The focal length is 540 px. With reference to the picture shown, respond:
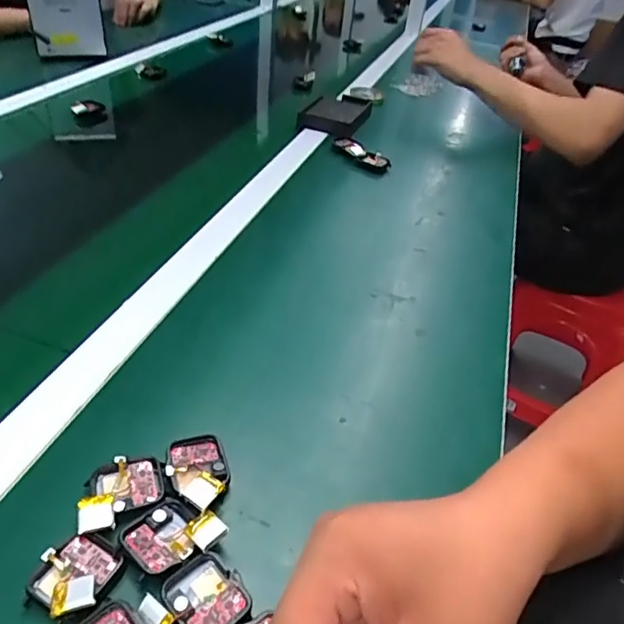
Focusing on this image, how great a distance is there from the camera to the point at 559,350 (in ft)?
5.108

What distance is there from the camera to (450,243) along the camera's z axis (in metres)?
0.634

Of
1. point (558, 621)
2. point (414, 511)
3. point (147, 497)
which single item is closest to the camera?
point (414, 511)

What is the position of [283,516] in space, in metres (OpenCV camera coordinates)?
(-0.018, 0.133, 0.352)

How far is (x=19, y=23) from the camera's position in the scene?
1.030 meters

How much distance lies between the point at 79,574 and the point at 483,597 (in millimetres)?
214

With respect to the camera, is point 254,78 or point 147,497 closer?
point 147,497

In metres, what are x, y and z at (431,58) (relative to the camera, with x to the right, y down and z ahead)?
(0.224, -0.475, 1.014)

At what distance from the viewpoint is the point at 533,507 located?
249mm

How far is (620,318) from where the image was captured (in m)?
1.140

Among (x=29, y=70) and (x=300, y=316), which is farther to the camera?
(x=29, y=70)

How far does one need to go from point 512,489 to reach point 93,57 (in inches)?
45.22

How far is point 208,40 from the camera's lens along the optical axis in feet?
4.172

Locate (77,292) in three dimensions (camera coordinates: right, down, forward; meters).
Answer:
(-0.505, -0.041, 1.166)

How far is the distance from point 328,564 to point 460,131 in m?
0.914

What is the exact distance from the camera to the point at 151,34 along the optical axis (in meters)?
1.308

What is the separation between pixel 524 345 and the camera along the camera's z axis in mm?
1553

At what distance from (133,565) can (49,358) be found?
20.9cm

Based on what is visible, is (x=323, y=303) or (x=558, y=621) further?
(x=323, y=303)

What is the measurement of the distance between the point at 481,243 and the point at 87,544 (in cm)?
50.0

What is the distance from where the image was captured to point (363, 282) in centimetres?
56.0

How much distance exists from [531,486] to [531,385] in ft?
4.618

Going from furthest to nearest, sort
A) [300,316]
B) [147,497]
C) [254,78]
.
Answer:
[254,78] > [300,316] > [147,497]
